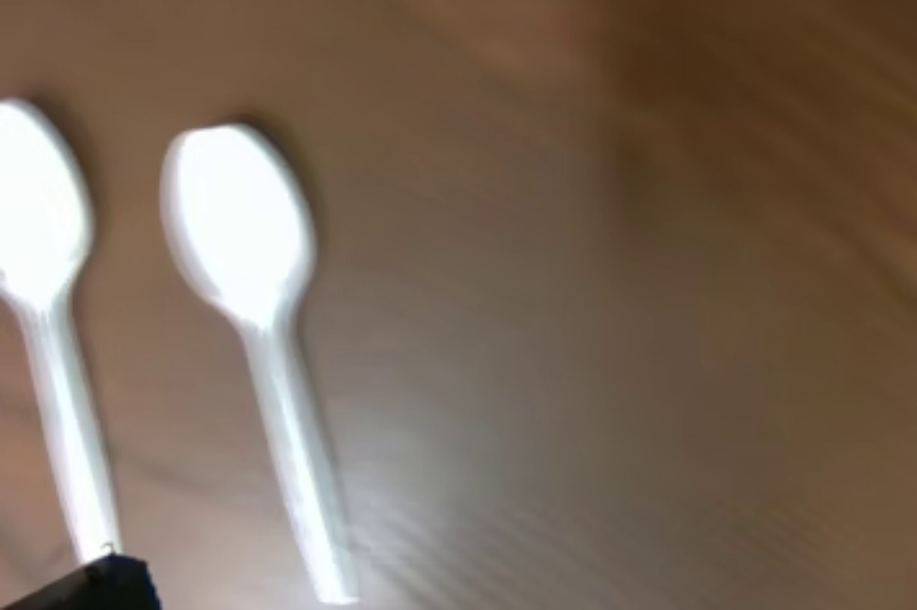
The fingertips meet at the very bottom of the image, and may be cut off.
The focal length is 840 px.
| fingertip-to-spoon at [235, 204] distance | 9 in |
